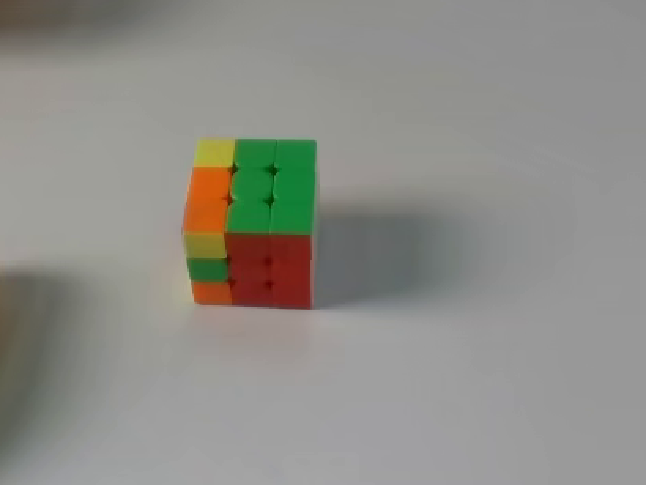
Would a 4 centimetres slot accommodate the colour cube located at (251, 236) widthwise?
Nope.
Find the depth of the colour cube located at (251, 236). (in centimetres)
39.2 centimetres.
